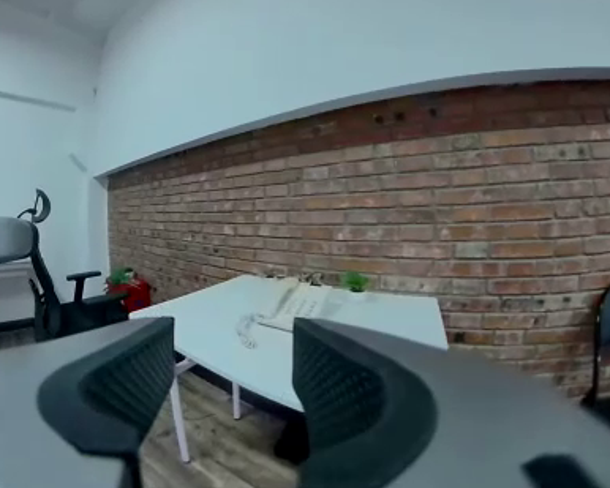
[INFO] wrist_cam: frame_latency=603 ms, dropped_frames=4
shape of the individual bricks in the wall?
rectangular
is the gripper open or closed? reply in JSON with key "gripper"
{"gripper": "open"}
whats closer to the camera the table at (233, 346) or the spot at (299, 305)
The table
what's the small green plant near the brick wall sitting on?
The small green plant is on the white table.
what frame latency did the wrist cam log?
The logged frame latency was 603 ms.
